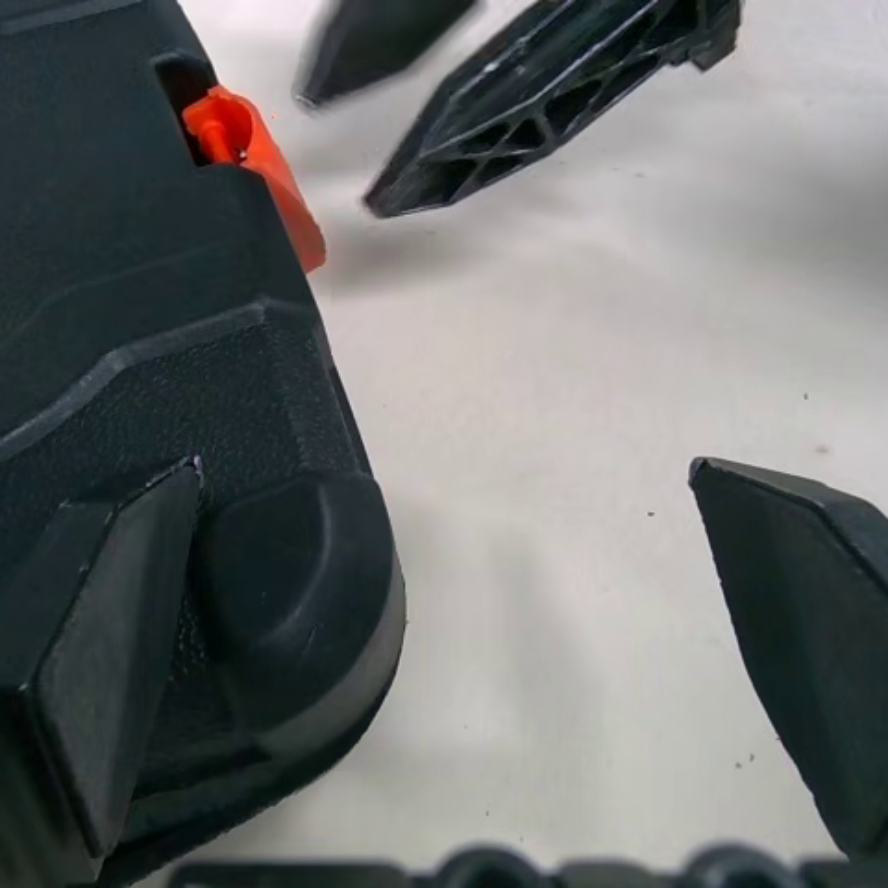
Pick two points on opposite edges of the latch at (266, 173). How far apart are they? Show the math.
True span ≈ 3.8 cm
Opposite edges: (200, 98), (324, 240)
Span in the image = sqrt((324 - 200)^2 + (240 - 98)^2) = 189 px
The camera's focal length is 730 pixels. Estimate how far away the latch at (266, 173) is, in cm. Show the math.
Distance from the camera = focal length * true span / span in the image = 730 * 3.8 / 189 = 14.7 cm
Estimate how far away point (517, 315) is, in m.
0.19
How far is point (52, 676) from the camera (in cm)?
6.0
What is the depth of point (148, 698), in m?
0.08
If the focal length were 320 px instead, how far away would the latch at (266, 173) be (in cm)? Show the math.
Distance from the camera = focal length * true span / span in the image = 320 * 3.8 / 189 = 6.4 cm
